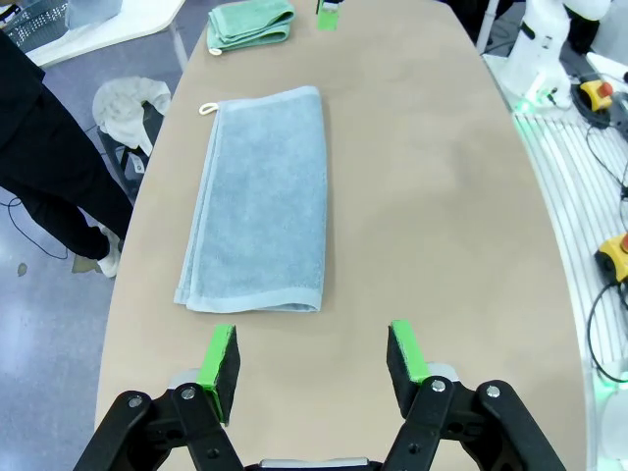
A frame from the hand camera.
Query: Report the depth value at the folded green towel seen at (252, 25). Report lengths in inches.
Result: approximately 25.3 in
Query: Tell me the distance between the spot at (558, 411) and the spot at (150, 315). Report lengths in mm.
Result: approximately 508 mm
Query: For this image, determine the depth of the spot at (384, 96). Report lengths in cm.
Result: approximately 54.9 cm
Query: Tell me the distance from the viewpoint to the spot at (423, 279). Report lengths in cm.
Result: approximately 40.3 cm
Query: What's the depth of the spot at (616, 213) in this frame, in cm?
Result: approximately 58.9 cm
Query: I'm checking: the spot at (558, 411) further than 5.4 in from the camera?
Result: yes
